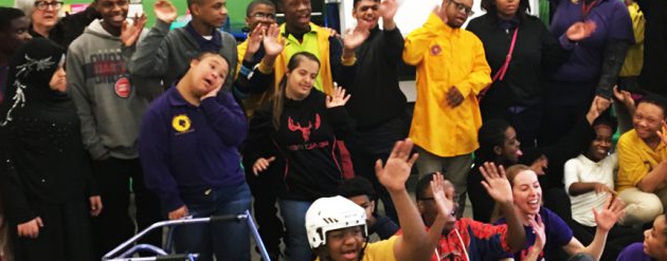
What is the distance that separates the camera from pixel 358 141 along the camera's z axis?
4630 millimetres

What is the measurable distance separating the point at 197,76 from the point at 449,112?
1.49m

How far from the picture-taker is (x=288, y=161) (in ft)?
13.4

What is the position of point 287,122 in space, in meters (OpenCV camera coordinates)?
(-0.21, -0.04, 4.05)

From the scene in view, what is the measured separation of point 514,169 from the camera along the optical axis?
12.4 feet

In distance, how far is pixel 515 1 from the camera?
4.57m

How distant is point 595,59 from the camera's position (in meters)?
4.72

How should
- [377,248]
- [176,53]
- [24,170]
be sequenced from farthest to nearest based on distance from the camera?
[176,53], [24,170], [377,248]

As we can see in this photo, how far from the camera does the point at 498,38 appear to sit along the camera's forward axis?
4.69 meters

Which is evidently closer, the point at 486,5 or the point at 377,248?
the point at 377,248

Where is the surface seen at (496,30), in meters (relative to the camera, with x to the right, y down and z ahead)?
(0.89, -0.55, 4.71)

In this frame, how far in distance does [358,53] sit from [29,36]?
1.62 m

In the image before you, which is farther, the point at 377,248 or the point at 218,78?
the point at 218,78

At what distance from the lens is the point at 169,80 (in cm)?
422

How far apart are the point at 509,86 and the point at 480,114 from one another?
22cm

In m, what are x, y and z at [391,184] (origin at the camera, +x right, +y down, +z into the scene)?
(0.18, 0.17, 2.71)

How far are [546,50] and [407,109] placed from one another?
835mm

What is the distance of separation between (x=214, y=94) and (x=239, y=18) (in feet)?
14.4

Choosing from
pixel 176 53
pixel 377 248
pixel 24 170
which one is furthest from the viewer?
pixel 176 53

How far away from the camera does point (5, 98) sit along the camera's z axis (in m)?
3.41

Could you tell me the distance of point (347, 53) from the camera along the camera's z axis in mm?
4476

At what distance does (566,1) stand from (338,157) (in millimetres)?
1629
